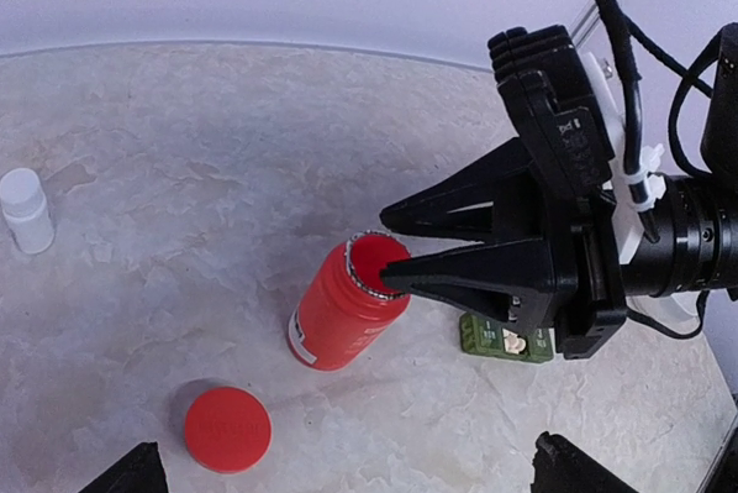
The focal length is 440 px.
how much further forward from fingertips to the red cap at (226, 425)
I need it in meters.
0.104 meters
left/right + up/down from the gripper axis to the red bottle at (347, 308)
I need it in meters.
0.001 meters right / 0.038 meters down
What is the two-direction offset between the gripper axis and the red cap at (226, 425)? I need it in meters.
0.069 meters left / 0.105 meters down
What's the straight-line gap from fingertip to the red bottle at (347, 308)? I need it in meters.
0.133 meters
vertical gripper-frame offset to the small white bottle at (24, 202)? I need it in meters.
0.020 meters up
